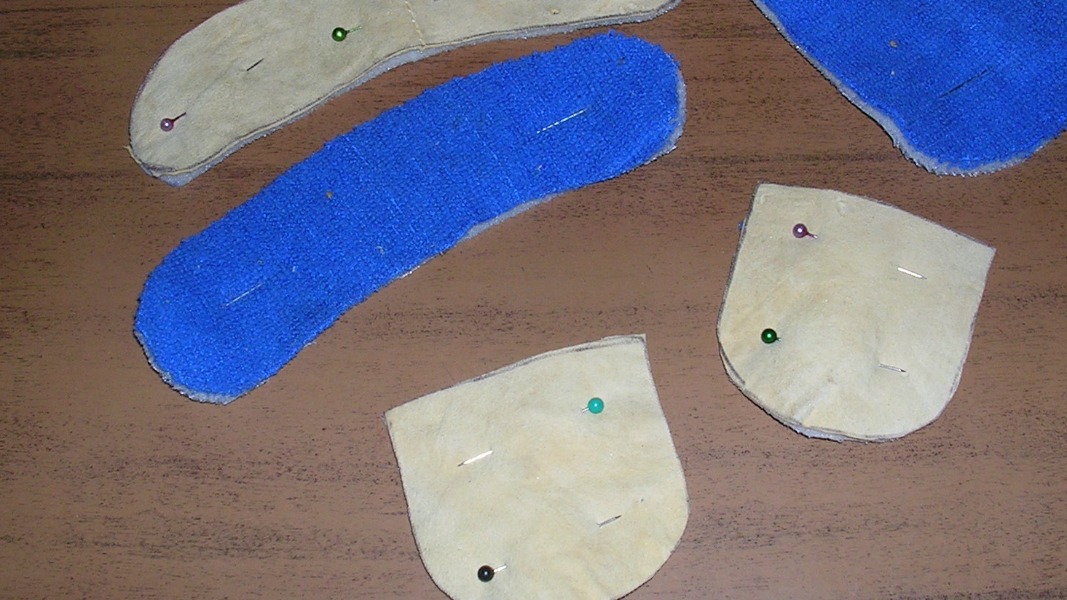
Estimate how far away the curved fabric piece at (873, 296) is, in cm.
44.3
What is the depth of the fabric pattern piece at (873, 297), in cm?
44.3
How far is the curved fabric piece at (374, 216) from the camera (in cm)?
45.8
